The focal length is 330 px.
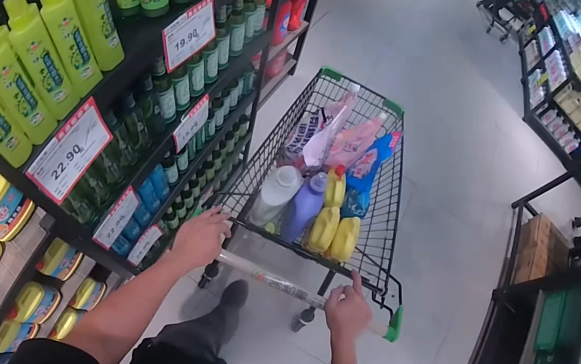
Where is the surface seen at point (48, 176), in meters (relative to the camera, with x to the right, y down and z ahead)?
(-0.340, -0.019, 0.369)

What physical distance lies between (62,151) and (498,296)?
231.2 cm

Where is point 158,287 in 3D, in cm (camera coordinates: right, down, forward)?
(-21.3, 16.9, 48.0)

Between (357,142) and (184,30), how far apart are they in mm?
709

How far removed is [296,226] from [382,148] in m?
0.413

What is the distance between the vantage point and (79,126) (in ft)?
1.285

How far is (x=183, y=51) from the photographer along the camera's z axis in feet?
1.819

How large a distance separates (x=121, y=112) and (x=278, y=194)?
0.534 meters

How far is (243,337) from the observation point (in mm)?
1309

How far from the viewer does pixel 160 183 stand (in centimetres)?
86.1

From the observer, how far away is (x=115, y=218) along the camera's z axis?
634 millimetres

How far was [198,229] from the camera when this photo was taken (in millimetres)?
592

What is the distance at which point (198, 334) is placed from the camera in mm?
714

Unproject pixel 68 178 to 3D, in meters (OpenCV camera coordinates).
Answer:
(-0.336, -0.015, 0.415)

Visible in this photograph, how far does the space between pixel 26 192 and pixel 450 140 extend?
2238 mm

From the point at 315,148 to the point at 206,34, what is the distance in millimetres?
478

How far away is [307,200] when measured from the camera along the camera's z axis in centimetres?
102.5

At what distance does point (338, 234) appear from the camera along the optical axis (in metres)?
1.041
